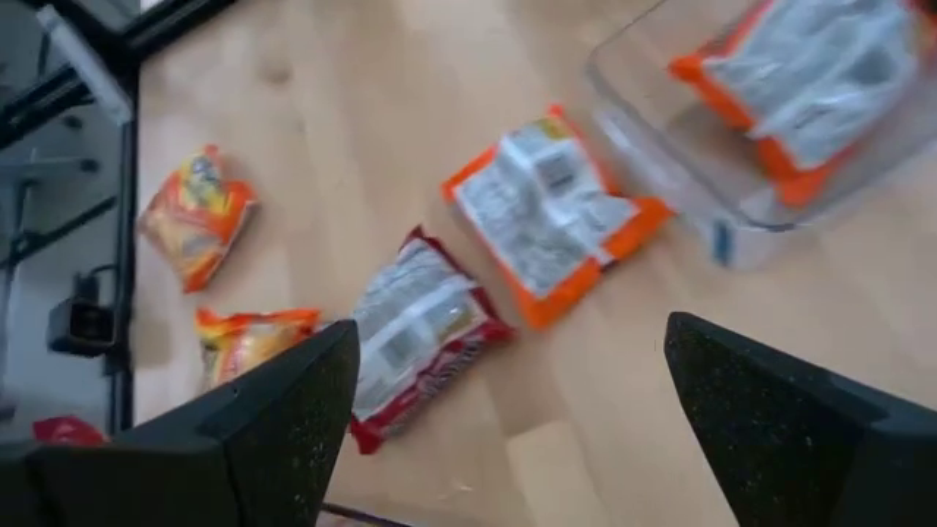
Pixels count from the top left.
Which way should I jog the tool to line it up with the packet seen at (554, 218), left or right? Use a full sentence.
Aligning the TCP with the packet seen at (554, 218) requires a shift to the right.

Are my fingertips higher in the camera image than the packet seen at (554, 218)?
No.

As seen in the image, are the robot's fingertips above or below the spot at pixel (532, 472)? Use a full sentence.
The robot's fingertips appear above the spot at pixel (532, 472) in the image.

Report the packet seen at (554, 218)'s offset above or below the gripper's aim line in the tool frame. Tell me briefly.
Shift 1.3 inches down.

